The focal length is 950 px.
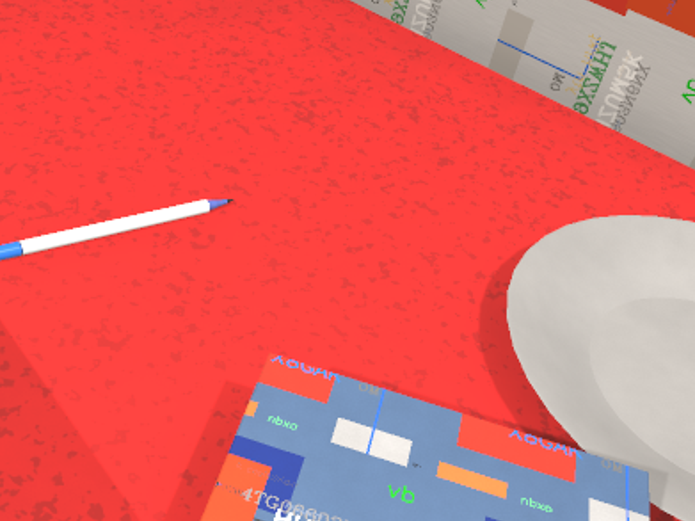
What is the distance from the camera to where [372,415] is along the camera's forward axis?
1.336 ft

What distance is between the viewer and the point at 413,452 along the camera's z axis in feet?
1.300

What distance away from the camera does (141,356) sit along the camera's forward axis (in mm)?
468

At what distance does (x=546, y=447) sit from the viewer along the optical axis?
16.32 inches

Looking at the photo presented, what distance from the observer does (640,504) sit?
15.81 inches

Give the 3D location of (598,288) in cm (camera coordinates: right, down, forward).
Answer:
(14.7, 1.7, 57.3)

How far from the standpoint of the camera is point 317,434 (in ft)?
1.287

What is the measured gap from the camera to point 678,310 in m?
0.581

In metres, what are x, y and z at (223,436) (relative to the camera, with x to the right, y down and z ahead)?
(-0.059, 0.083, 0.441)

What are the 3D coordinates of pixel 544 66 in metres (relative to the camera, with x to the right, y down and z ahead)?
(0.151, -0.149, 0.753)

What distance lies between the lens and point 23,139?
0.585 m

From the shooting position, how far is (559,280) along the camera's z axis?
0.561 m
